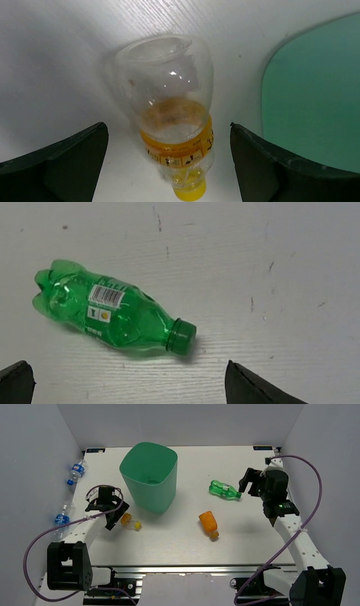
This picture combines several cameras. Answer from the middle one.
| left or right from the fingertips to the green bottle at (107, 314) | left |
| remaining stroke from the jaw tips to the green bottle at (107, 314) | 0.13 metres |
